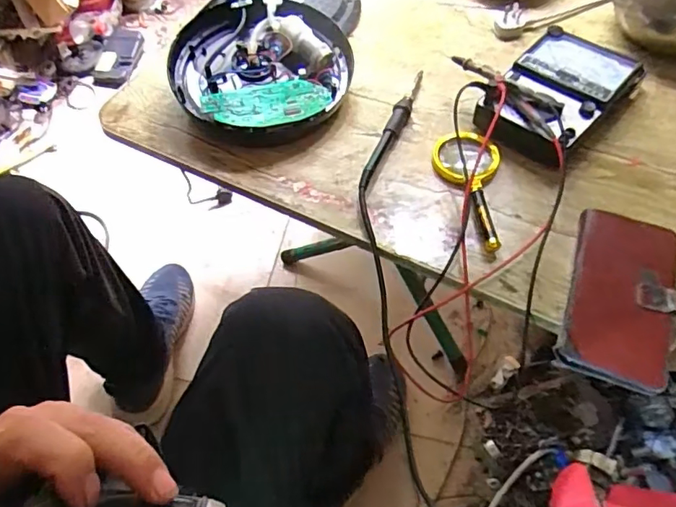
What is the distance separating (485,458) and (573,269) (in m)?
0.49

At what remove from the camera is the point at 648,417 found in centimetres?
86.0

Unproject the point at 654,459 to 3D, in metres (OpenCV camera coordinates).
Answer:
(0.464, 0.300, 0.860)

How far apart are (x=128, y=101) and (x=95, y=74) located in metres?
0.83

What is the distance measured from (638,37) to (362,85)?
1.098 ft

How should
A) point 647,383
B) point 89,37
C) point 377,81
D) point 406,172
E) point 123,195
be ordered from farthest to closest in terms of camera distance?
point 89,37
point 123,195
point 377,81
point 406,172
point 647,383

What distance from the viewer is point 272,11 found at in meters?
0.68

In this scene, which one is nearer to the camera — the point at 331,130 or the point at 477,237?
the point at 477,237

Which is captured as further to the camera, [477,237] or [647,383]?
[477,237]

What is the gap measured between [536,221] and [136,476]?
17.04 inches

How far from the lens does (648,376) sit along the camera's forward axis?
45.9cm

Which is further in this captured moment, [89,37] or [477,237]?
[89,37]

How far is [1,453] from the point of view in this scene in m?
0.25

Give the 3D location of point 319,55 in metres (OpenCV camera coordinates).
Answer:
(-0.022, -0.237, 0.628)

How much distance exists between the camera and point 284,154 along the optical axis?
624 mm

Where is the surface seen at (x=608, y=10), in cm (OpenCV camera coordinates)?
(36.7, -33.2, 73.7)

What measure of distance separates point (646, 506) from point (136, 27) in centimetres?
156.7

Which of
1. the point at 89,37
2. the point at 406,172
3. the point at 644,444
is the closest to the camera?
the point at 406,172

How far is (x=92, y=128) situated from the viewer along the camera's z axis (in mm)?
1303

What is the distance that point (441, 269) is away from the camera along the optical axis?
0.53m

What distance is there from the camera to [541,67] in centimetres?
60.9

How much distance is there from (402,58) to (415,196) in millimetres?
231

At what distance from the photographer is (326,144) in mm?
625
